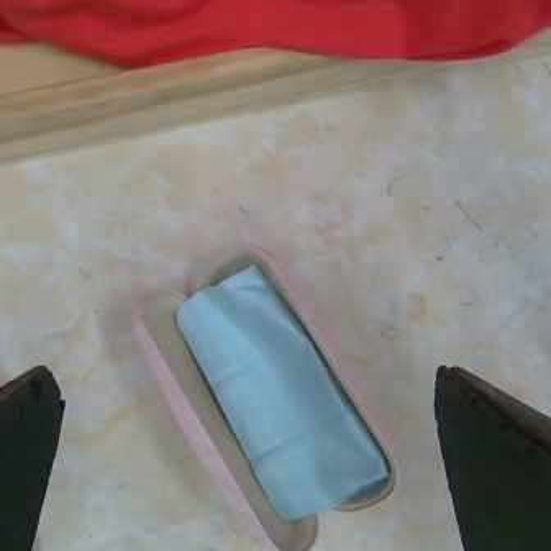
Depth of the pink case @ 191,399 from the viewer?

33.0 centimeters

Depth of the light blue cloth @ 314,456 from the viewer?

36.0 centimeters

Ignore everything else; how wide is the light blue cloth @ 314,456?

6.5 centimeters

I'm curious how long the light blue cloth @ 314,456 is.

13.9 centimeters

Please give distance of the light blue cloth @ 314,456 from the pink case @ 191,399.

8.2 centimeters

